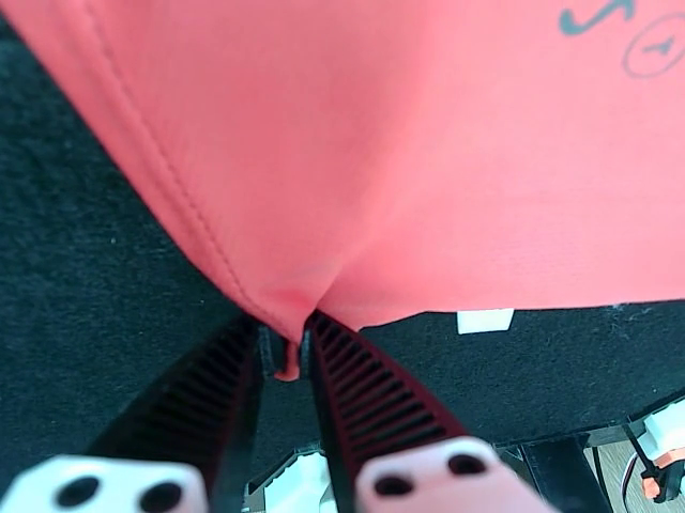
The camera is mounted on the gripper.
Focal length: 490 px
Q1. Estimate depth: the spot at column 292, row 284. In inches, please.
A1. 5.0 in

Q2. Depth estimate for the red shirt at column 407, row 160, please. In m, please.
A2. 0.111 m

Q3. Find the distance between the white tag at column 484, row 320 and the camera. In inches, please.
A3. 6.8 in

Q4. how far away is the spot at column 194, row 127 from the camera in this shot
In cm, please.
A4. 9.7 cm

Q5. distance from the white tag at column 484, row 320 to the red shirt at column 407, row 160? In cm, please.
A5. 8.6 cm

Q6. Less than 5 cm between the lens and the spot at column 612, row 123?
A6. No

